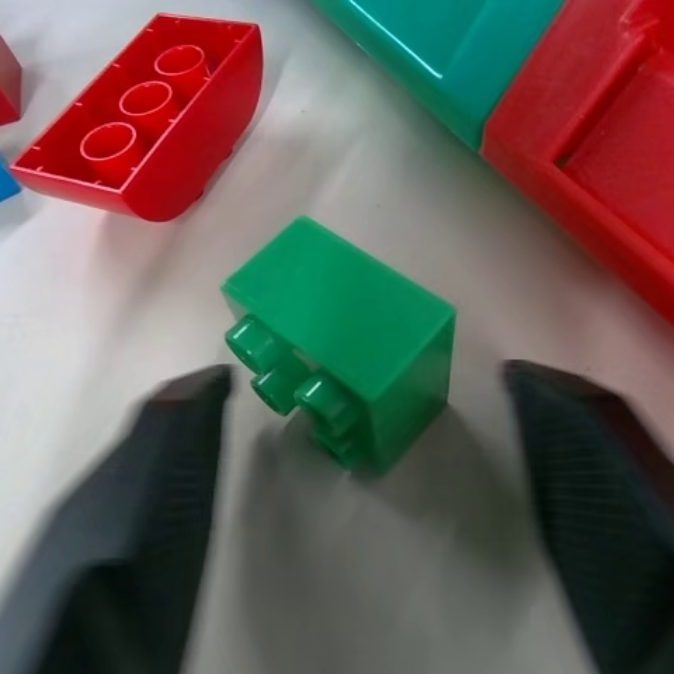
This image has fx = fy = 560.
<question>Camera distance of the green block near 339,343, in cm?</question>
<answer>about 8.7 centimeters</answer>
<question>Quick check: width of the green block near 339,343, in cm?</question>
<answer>about 4.3 centimeters</answer>
